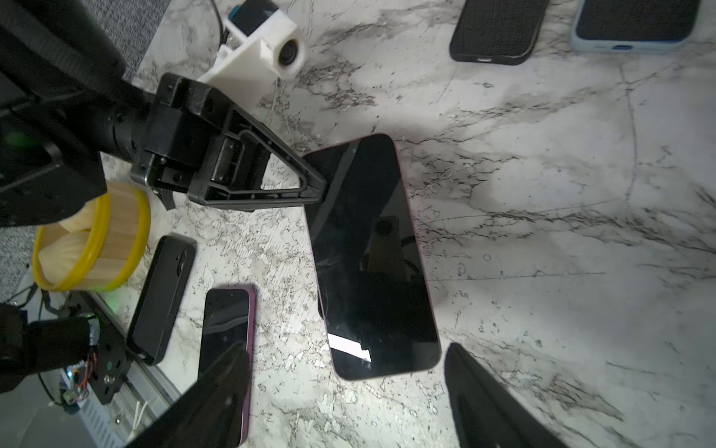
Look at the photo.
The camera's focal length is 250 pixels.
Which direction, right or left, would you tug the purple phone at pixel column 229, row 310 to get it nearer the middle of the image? Right
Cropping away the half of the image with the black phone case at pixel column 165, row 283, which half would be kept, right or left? Right
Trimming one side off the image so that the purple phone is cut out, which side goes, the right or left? Left
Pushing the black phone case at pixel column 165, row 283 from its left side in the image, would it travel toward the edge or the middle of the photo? The middle
